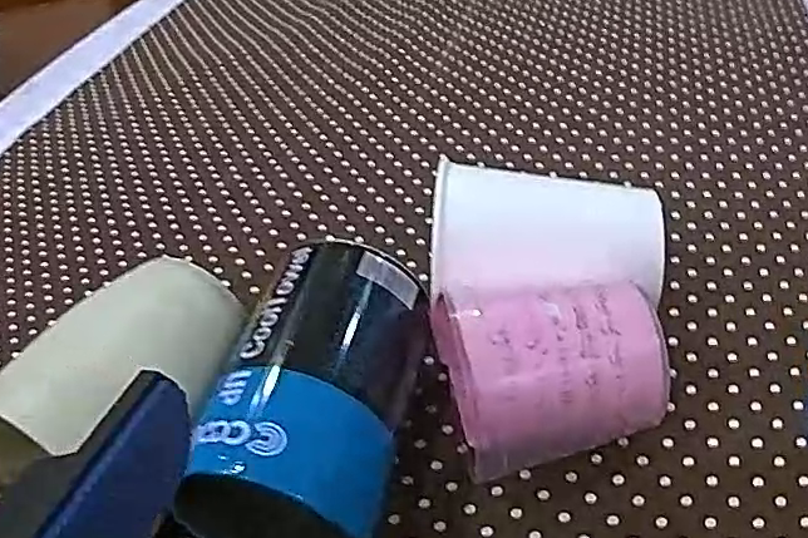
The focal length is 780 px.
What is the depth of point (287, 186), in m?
0.425
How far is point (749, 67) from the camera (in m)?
0.487
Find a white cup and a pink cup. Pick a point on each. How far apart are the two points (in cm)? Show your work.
White cup: at (506, 232), depth: about 27.4 cm
Pink cup: at (555, 374), depth: about 22.9 cm
Difference in the image plane: about 4.2 cm
Depth difference = 27.4 - 22.9 = 4.5 cm
Distance = sqrt(difference in the image plane^2 + depth difference^2) = sqrt(4.2^2 + 4.5^2) = 6.2 cm
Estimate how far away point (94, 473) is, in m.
0.082
